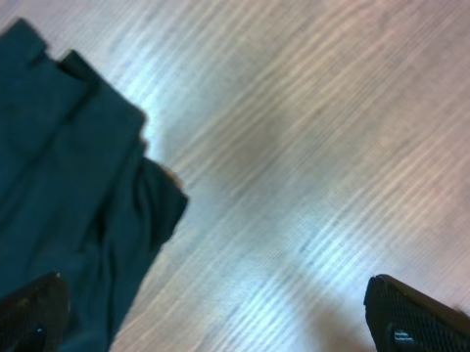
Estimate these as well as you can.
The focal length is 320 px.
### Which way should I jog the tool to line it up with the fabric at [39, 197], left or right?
Left

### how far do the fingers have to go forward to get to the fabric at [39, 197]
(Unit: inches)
8.0 in

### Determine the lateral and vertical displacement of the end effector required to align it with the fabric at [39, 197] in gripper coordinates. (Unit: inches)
Left: 6.9 in / down: 3.1 in

